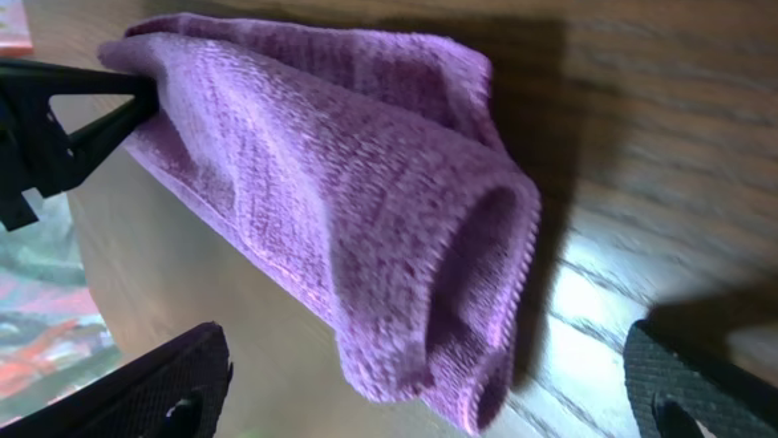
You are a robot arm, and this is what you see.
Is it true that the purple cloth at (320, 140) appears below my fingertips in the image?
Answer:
no
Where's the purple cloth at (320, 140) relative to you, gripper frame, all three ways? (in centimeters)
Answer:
left: 2.5, up: 3.9 and forward: 3.2
